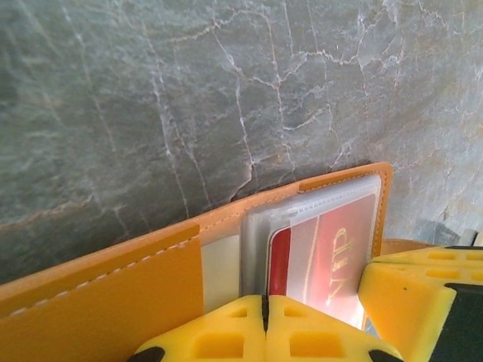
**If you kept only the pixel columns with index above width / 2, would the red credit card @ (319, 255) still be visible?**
yes

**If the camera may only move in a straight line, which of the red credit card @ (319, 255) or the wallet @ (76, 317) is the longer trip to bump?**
the red credit card

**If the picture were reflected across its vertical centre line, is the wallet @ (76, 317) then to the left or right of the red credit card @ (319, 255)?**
right

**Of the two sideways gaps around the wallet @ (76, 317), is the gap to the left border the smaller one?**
yes

